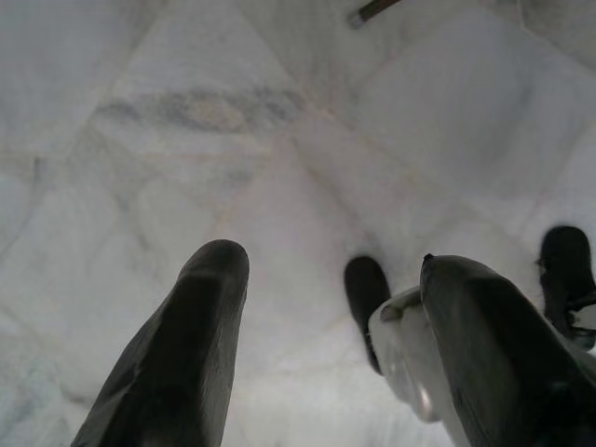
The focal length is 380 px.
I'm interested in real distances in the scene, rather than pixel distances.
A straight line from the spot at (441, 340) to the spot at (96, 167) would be 74.2 centimetres long.
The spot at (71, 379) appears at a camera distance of 70.6 centimetres.
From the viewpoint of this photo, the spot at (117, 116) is 68.8 centimetres away.
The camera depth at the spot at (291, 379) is 65.9 centimetres.
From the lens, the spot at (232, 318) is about 7.8 centimetres away.
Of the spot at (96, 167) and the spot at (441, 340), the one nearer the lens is the spot at (441, 340).
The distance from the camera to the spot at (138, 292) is 69.0 centimetres.
